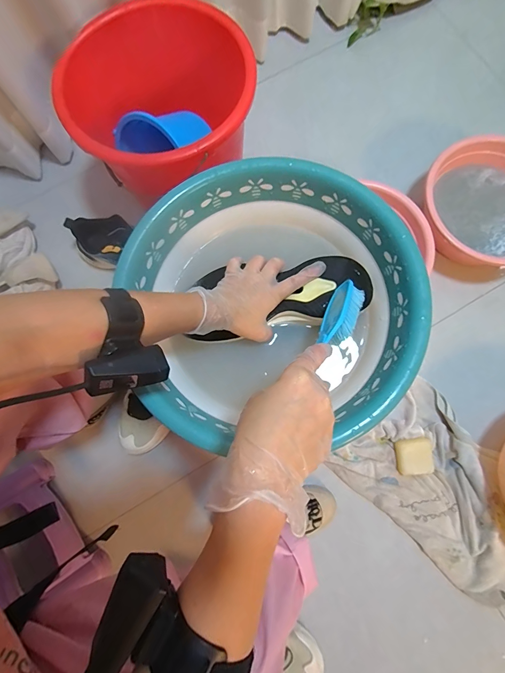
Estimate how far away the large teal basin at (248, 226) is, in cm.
44.0
